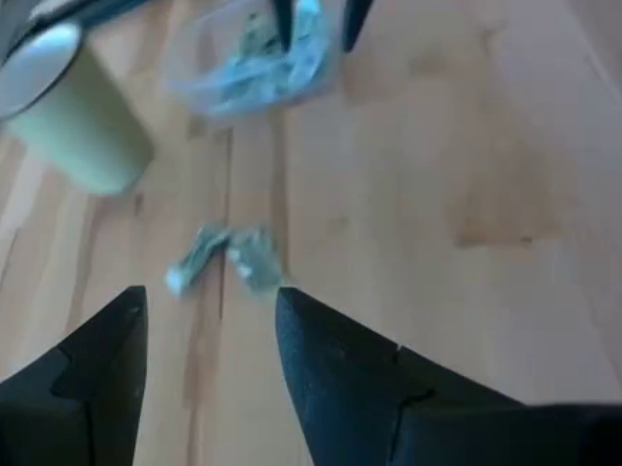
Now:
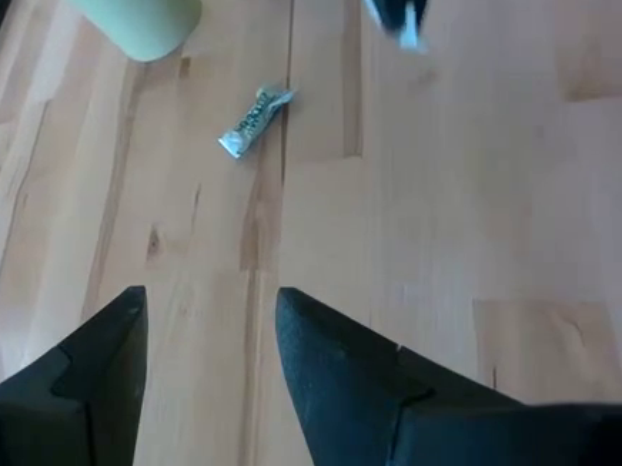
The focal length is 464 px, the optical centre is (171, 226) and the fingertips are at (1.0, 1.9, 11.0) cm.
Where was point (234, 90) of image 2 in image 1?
[179, 227]
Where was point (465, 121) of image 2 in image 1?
[374, 264]
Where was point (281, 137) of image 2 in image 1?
[219, 274]
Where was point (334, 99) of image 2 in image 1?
[265, 239]
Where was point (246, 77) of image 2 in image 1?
[189, 215]
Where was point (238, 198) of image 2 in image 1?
[182, 334]
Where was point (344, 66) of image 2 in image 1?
[273, 208]
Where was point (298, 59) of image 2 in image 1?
[235, 200]
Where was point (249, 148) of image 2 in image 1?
[191, 284]
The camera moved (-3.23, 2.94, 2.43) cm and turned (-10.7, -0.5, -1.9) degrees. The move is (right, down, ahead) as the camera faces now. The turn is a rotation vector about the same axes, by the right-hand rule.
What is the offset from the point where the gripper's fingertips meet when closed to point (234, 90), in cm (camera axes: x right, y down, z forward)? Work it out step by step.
In image 1: (179, 227)
Lens distortion: small
With the camera's turn undone = (179, 227) rotated by (10.7, 0.5, 1.9) degrees = (185, 140)
Parallax in y = 140 - 90 = 50 px
Pixels from centre = 140 - 226 = -86 px
Depth = (focal length * move down - pixels from centre * move ahead) / parallax = (464 * 2.94 - (-86) * 2.43) / 50 = (1364.16 - (-208.98)) / 50 = 1573.14 / 50 = 31.5 cm
Right of the camera = (x - centre x) * depth / focal length = (234 - 171) * 31.5 / 464 = 4.3 cm
Down from the camera = (y - centre y) * depth / focal length = (90 - 226) * 31.5 / 464 = -9.2 cm
From the fingertips = (right, down, depth) - fingertips = (4.3, -9.2, 31.5) - (1.0, 1.9, 11.0) = (3.3, -11.1, 20.5) cm
Between the fingers? no
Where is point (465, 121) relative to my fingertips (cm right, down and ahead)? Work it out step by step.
In image 1: (374, 264)
Lens distortion: small
With the camera's turn undone = (374, 264) rotated by (10.7, 0.5, 1.9) degrees = (379, 184)
Parallax in x = 379 - 465 = -86 px
Pixels from centre = 379 - 171 = 208 px
Depth = (focal length * move right - pixels from centre * move ahead) / parallax = (464 * (-3.23) - 208 * 2.43) / (-86) = (-1498.72 - 505.44) / (-86) = -2004.16 / (-86) = 23.3 cm
Right of the camera ~ 15.0 cm
Down from the camera ~ -5.3 cm
From the fingertips = (right, down, depth) - fingertips = (15.0, -5.3, 23.3) - (1.0, 1.9, 11.0) = (14.0, -7.2, 12.3) cm
Between the fingers? no
